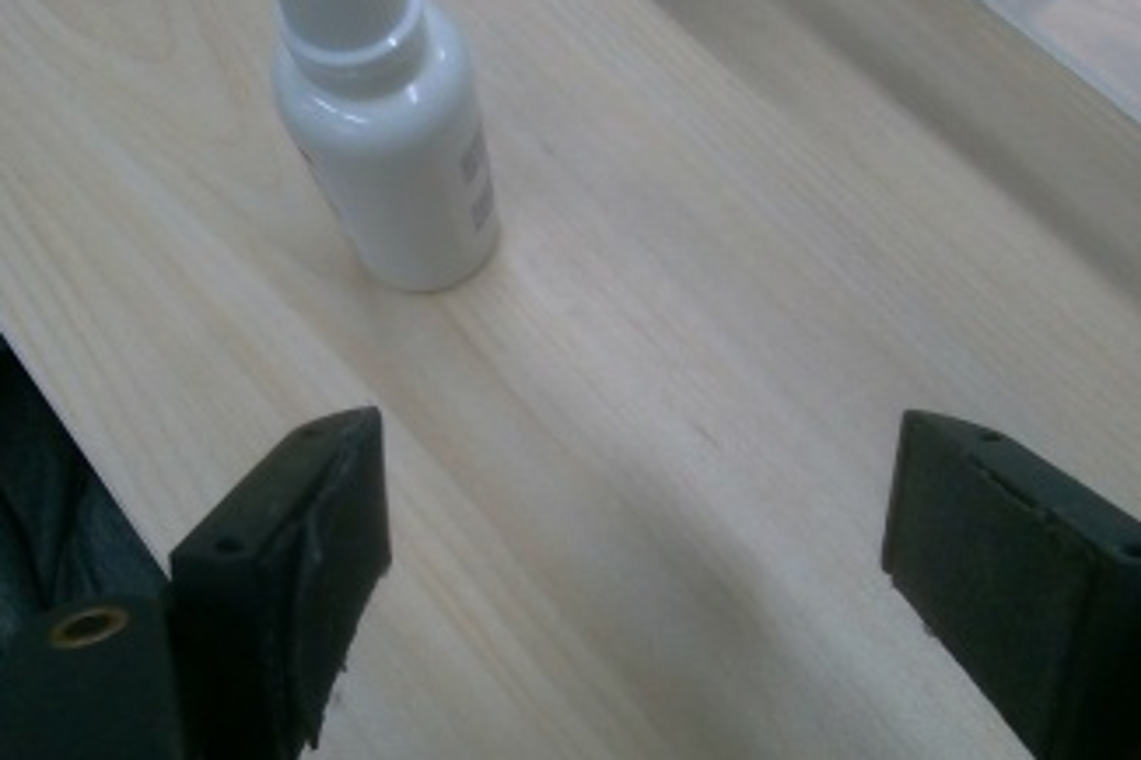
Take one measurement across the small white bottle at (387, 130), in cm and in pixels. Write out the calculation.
Real size ≈ 2.8 cm
Edge pixels: (302, 146), (478, 115)
Size in pixels = √((478 - 302)² + (146 - 115)²) = 179 px
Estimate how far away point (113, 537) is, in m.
0.229
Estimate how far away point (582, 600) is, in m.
0.141
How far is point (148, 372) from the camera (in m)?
0.153
